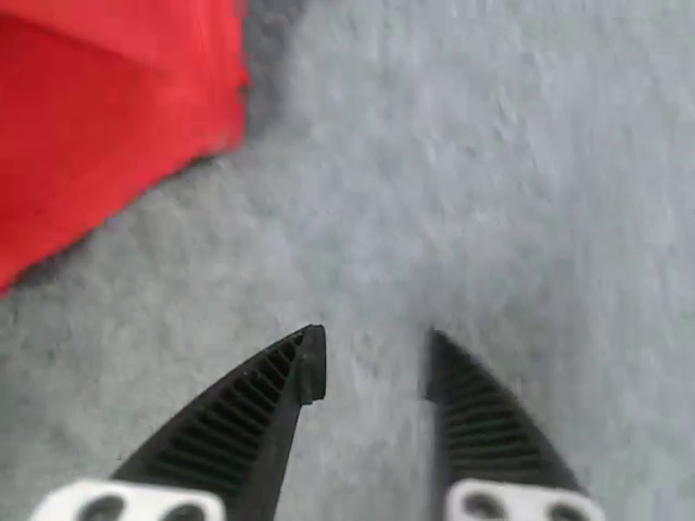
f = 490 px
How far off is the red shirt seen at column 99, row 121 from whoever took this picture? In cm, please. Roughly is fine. Somewhere near 20 cm.
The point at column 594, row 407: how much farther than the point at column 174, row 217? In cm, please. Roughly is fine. The point at column 594, row 407 sits 6 cm further back.
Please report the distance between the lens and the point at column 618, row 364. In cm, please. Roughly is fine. It's about 27 cm away.
